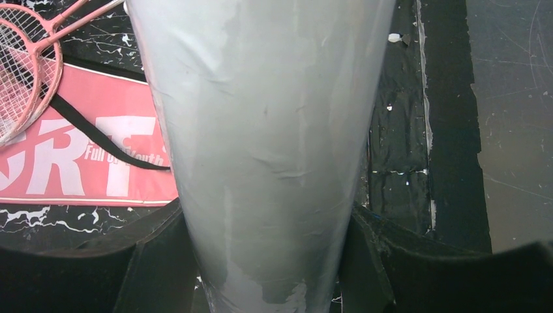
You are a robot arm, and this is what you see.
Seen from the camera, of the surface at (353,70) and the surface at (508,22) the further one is the surface at (508,22).
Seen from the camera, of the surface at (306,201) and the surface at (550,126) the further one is the surface at (550,126).
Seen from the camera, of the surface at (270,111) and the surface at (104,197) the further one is the surface at (104,197).
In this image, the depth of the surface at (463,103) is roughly 32.1 cm.
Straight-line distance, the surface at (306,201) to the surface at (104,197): 34.8 cm.
